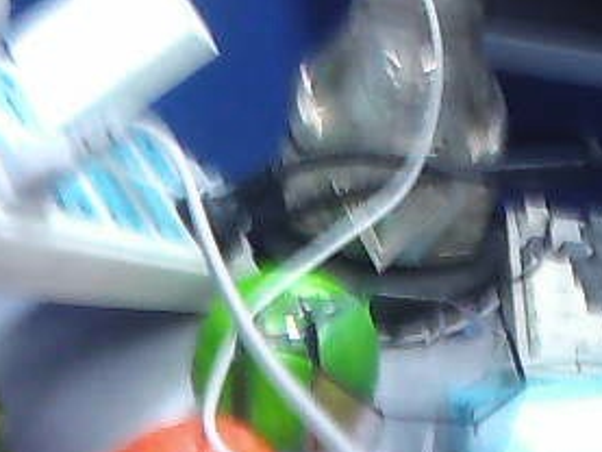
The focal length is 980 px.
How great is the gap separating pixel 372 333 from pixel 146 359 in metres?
0.135

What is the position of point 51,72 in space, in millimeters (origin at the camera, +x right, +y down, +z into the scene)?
(-102, -63, 417)

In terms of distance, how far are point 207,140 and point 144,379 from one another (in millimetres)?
198

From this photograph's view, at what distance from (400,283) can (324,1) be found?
0.592 feet

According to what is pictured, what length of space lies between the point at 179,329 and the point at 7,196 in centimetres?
22.9

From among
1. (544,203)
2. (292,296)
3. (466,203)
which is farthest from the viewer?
(544,203)

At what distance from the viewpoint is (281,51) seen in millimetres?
611

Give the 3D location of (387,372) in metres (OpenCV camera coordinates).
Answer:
(0.045, 0.076, 0.518)

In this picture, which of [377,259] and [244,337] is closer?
[244,337]

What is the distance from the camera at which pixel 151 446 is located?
1.158 feet

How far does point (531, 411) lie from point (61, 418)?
21.1 cm

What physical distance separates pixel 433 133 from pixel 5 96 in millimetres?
217

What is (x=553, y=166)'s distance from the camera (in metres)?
0.512

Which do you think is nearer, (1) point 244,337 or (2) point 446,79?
(1) point 244,337

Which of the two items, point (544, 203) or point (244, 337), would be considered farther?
point (544, 203)

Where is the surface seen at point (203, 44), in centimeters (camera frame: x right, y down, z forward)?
(-4.1, -7.7, 41.9)

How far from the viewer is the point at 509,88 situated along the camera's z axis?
1.921 feet

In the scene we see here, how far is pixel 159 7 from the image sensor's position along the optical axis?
41.7 cm

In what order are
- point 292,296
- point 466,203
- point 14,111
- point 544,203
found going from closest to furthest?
point 14,111, point 292,296, point 466,203, point 544,203

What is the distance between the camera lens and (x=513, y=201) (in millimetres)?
594

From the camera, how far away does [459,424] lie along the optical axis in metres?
0.458

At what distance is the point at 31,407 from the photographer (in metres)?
0.479

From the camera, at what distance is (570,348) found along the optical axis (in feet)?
1.613
